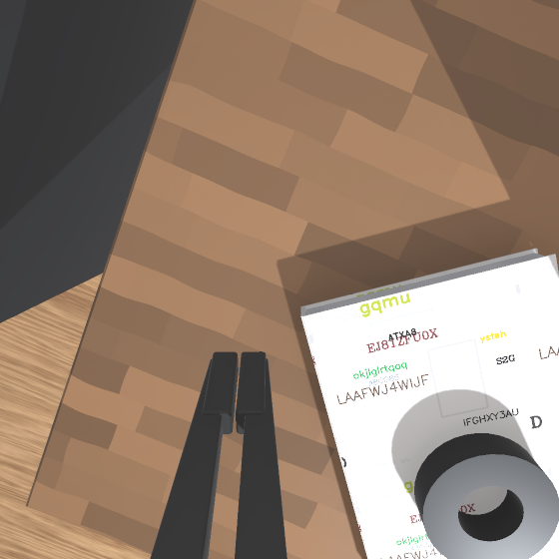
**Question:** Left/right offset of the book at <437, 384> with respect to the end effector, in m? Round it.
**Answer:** right by 0.09

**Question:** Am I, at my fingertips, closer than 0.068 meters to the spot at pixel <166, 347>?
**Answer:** no

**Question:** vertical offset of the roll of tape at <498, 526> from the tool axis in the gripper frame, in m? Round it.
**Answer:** down by 0.14

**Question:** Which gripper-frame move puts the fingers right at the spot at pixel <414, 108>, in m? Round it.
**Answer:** right by 0.08, then up by 0.05, then forward by 0.13

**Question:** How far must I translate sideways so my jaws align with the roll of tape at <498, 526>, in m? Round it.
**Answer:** right by 0.13

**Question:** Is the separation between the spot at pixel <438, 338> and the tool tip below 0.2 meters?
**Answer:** yes

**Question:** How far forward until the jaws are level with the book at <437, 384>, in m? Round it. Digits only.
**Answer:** 0.07

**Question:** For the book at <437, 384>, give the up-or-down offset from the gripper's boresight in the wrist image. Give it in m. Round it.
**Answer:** down by 0.07

